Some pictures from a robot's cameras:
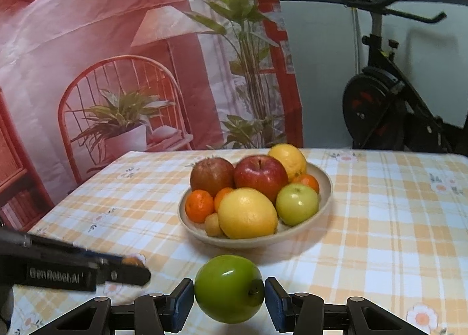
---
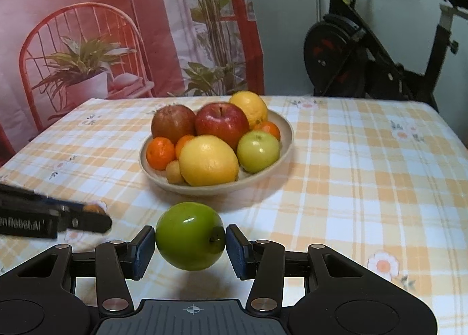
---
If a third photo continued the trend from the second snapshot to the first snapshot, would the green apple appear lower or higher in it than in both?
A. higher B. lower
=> B
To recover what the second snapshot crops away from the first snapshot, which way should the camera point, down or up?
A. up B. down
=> A
